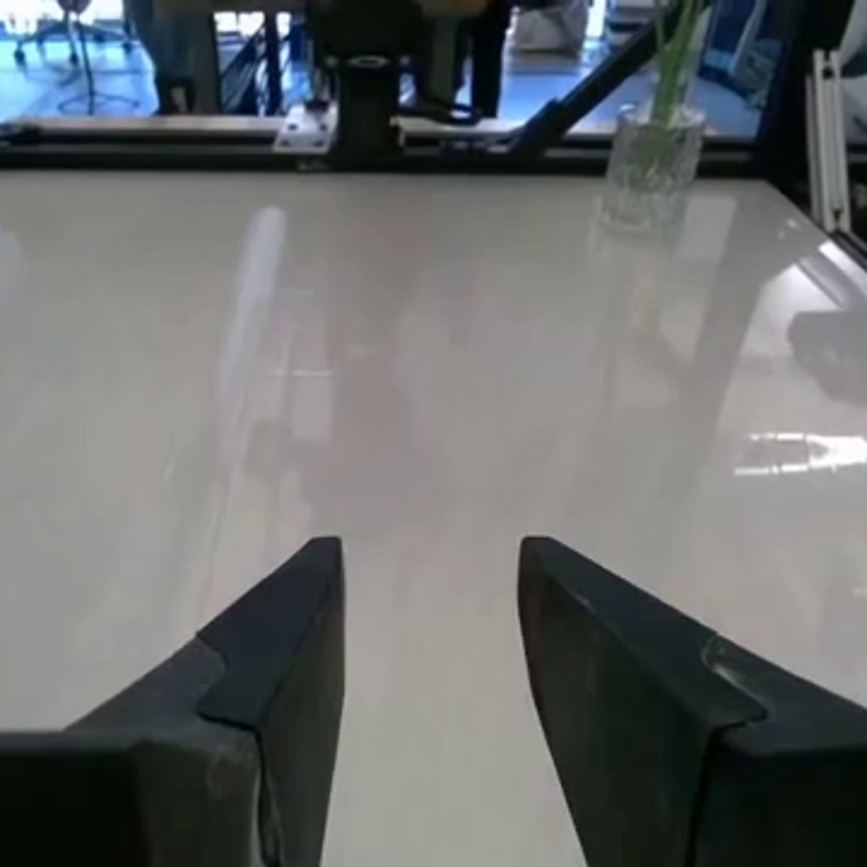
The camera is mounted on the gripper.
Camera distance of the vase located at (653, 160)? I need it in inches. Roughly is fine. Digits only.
22
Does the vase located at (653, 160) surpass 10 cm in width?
Nope
